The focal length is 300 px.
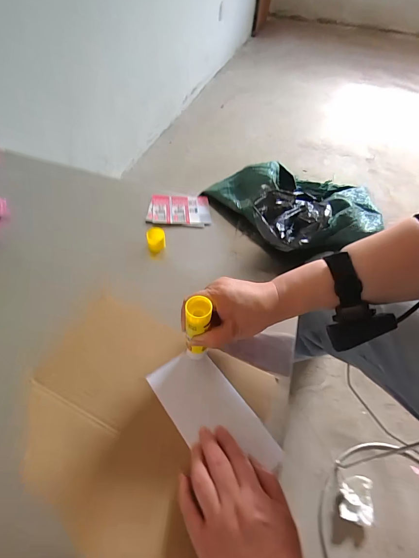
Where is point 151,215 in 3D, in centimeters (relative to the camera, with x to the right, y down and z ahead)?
(-11.3, -12.6, 59.3)

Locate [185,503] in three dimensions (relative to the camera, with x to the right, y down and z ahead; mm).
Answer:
(-23, 214, 304)

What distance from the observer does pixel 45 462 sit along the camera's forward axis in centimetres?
32.2

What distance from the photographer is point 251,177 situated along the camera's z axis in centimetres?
60.0

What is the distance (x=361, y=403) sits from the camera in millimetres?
862

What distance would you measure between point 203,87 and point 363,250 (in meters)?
2.50

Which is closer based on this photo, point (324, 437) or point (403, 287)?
point (403, 287)

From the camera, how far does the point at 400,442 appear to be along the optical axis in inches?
31.30

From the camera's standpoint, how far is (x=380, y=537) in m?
0.70

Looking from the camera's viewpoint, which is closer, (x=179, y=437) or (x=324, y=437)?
(x=179, y=437)

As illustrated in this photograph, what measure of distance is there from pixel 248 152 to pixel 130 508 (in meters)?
1.95

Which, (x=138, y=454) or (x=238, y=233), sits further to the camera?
(x=238, y=233)

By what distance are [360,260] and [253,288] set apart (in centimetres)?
12.4

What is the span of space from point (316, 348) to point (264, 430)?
244mm

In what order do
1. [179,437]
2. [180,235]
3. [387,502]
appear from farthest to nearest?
[387,502]
[180,235]
[179,437]

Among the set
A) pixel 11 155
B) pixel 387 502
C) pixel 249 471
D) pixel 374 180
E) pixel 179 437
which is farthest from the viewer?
pixel 374 180

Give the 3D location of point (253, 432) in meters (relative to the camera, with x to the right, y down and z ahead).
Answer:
(0.052, 0.177, 0.364)

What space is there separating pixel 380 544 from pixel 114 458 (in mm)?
714

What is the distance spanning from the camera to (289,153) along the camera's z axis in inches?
78.53

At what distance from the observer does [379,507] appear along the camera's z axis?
2.432 feet

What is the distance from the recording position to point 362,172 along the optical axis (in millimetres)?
1786

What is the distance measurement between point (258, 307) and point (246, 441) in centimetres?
15.5

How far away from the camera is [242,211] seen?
578mm
